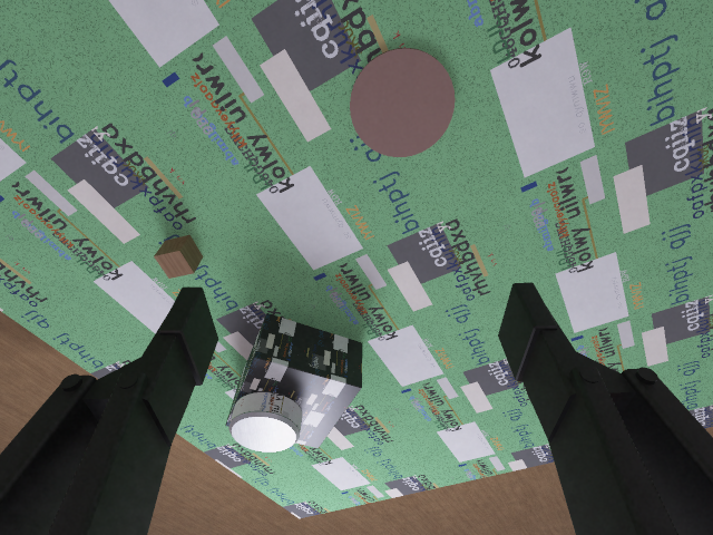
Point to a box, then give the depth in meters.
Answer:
[304,372], 0.469 meters

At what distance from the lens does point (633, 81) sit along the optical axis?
343mm

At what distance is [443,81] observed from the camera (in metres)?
0.34

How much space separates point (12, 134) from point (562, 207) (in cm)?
53.8

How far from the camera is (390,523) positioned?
233.0 cm

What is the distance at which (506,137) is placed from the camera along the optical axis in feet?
1.23

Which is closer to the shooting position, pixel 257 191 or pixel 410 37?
pixel 410 37

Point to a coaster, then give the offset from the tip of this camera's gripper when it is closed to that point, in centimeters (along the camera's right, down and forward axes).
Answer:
(402, 103), offset (4.0, -15.9, 20.6)

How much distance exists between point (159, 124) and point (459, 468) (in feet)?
2.36

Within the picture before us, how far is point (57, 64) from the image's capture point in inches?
13.51

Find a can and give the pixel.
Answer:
(266, 421)

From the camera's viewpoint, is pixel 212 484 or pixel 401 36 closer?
pixel 401 36

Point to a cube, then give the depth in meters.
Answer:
[178,256], 0.424 meters

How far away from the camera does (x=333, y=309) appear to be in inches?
19.95

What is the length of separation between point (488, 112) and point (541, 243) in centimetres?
16.3

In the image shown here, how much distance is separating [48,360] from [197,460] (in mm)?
819

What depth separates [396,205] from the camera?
418mm

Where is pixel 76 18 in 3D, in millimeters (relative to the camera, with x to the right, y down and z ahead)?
(-223, -198, 323)

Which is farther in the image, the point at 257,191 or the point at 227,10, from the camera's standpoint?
the point at 257,191

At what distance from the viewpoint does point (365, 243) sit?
0.45 meters

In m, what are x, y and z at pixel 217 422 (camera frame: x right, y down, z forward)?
(-0.227, 0.254, 0.664)
